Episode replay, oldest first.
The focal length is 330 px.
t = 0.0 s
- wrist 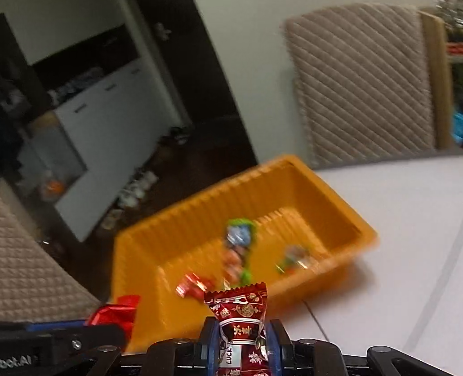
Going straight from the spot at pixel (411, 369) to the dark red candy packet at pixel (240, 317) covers 7.5 cm.
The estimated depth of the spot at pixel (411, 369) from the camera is 7.0 cm.
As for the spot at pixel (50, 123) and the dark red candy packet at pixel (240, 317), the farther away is the spot at pixel (50, 123).
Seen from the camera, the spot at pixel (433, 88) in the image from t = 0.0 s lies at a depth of 85.9 cm.
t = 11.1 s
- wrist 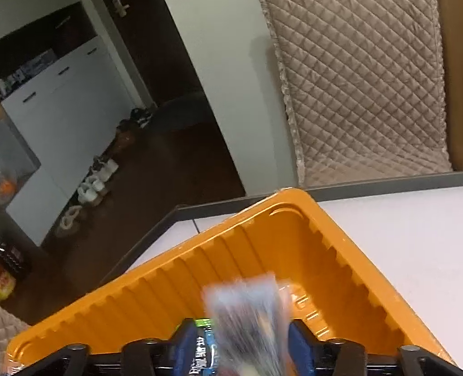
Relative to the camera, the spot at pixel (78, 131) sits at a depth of 219.0 cm.
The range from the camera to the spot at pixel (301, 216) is 21.9 cm.
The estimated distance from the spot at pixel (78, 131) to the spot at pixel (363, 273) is 237.5 cm.
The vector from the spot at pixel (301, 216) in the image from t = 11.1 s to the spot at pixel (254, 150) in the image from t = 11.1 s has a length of 111.0 cm.
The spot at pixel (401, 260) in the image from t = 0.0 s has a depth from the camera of 33.1 cm.
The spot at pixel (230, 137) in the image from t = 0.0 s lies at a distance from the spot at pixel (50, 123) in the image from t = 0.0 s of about 143.2 cm.
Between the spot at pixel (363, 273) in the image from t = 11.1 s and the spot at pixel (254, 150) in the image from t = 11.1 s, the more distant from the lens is the spot at pixel (254, 150) in the image from t = 11.1 s.
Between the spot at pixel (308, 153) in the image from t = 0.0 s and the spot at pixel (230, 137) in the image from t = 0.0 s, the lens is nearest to the spot at pixel (308, 153) in the image from t = 0.0 s.
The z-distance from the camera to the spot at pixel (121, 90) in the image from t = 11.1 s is 270.0 cm.
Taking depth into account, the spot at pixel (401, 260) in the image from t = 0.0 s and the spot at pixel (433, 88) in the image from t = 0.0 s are 78.2 cm apart.
